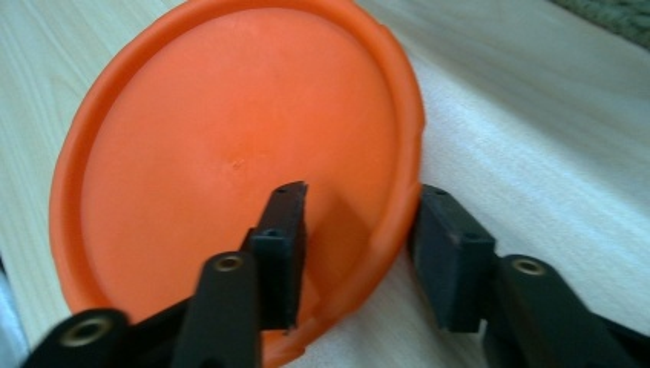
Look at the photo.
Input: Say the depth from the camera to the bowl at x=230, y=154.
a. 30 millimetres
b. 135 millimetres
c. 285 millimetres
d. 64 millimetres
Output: b
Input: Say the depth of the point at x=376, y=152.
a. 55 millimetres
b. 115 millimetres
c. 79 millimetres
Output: b
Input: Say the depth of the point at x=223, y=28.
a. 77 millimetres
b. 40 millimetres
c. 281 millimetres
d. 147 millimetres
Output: d
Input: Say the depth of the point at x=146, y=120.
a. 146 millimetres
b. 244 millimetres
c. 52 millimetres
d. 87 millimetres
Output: a
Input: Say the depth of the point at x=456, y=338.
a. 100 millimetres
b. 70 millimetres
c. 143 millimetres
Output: a
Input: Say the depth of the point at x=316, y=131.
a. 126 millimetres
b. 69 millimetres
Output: a
